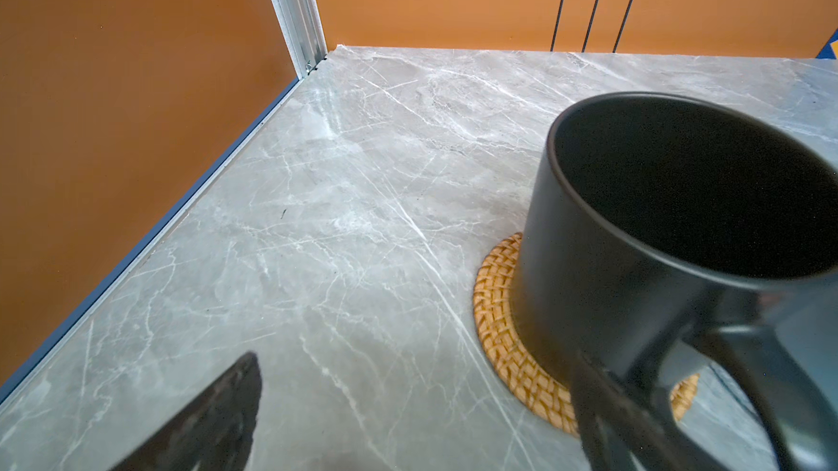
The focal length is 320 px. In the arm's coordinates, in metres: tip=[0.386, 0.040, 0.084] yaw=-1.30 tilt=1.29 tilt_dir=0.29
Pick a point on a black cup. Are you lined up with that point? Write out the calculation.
Black cup: at (614, 254)
Going straight down, the gripper lands at: (423, 436)
Error right in the picture ≈ 0.056 m
Error up in the picture ≈ 0.017 m
Picture right, in the arm's axes = (cos(yaw), sin(yaw)) = (cos(-1.30), sin(-1.30)) = (0.267, -0.964)
Picture up, in the arm's axes = (-sin(yaw), cos(yaw)) = (0.964, 0.267)
Move = error right * picture right + error up * picture up = 0.056 * (0.267, -0.964) + 0.017 * (0.964, 0.267) = (0.031, -0.049) m
Goal = tip + move = (0.386, 0.040) + (0.031, -0.049) = (0.417, -0.009) m
Length of the move = sqrt(0.031^2 + (-0.049)^2) = 0.058 m
Lined up (within 0.02 m)? 0.058 >= 0.02, so no
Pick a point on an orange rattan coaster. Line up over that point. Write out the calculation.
Orange rattan coaster: at (501, 318)
Going straight down, the gripper lands at: (423, 436)
Error right in the picture ≈ 0.043 m
Error up in the picture ≈ 0.045 m
Picture right, in the arm's axes = (cos(yaw), sin(yaw)) = (cos(-1.30), sin(-1.30)) = (0.267, -0.964)
Picture up, in the arm's axes = (-sin(yaw), cos(yaw)) = (0.964, 0.267)
Move = error right * picture right + error up * picture up = 0.043 * (0.267, -0.964) + 0.045 * (0.964, 0.267) = (0.055, -0.029) m
Goal = tip + move = (0.386, 0.040) + (0.055, -0.029) = (0.441, 0.011) m
Length of the move = sqrt(0.055^2 + (-0.029)^2) = 0.062 m
Lined up to begin with (within 0.02 m)? 0.062 >= 0.02, so no
